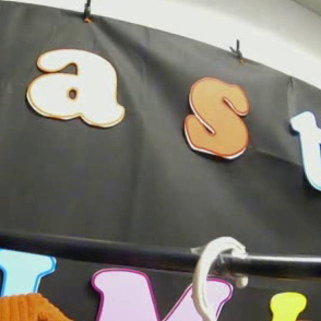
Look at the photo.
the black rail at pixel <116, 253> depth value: 23 cm
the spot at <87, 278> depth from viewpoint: 69 cm
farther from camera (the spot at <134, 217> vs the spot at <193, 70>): The spot at <193, 70>
